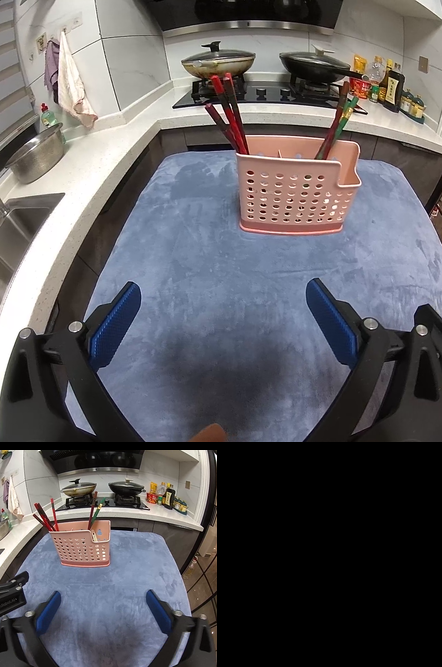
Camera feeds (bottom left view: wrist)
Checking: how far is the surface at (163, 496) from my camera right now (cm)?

84.1 cm

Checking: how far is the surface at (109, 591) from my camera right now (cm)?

29.4 cm

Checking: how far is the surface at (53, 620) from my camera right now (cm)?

22.1 cm

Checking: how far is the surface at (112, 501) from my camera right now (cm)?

82.1 cm

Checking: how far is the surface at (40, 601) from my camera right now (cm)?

25.5 cm

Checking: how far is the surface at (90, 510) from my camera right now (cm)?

65.9 cm

